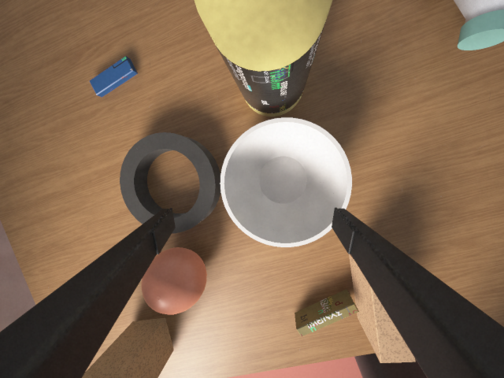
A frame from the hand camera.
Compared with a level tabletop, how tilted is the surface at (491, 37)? ~90 deg
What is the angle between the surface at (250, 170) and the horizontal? ~47 deg
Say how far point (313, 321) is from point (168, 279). ~15.6 centimeters
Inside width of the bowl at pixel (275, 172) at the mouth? ~10.6 centimeters
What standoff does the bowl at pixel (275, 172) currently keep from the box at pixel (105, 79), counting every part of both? ~15.4 centimeters
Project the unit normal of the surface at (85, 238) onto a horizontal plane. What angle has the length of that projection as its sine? ~0 deg
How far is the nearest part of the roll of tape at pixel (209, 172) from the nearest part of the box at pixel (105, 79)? ~7.5 centimeters
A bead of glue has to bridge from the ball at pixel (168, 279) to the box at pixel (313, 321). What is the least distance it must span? ~10.7 centimeters
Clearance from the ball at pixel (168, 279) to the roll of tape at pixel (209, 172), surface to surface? ~1.6 centimeters
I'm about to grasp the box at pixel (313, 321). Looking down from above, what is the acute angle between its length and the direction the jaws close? ~31 deg
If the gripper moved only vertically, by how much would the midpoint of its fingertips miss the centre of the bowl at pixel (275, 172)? ~2.8 centimeters
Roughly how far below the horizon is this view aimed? ~80 deg
